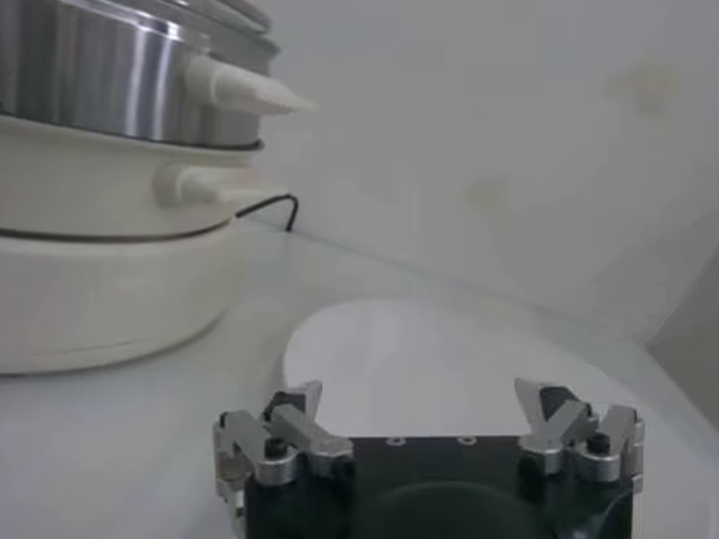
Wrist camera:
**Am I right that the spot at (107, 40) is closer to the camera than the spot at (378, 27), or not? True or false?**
True.

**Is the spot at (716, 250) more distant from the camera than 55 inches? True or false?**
False.

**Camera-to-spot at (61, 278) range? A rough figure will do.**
In this image, the depth of the spot at (61, 278) is roughly 11 inches.

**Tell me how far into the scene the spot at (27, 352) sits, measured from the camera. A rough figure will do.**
The spot at (27, 352) sits 11 inches from the camera.

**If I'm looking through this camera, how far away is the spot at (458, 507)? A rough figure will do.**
In camera coordinates, the spot at (458, 507) has a depth of 5 inches.

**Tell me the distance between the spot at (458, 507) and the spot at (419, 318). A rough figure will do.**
From the spot at (458, 507) to the spot at (419, 318) it is 14 inches.

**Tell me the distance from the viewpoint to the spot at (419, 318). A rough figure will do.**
As far as I can tell, the spot at (419, 318) is 19 inches from the camera.

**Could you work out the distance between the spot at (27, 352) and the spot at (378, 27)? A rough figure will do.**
The spot at (27, 352) and the spot at (378, 27) sit about 22 inches from each other.

